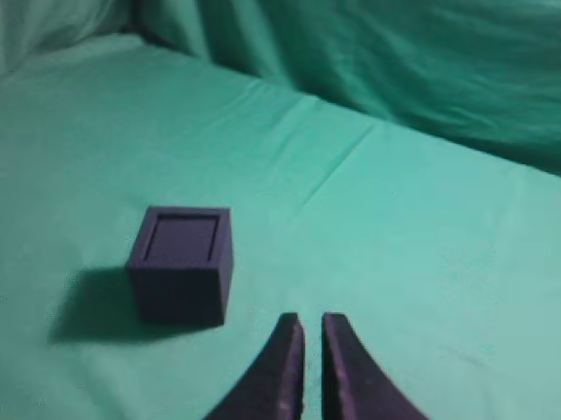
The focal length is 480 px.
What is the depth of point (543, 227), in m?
0.611
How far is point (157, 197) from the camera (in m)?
0.621
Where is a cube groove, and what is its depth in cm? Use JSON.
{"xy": [177, 279], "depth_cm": 43.6}
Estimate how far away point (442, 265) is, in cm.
55.4
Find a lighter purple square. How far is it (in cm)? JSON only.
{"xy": [182, 239], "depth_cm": 45.6}
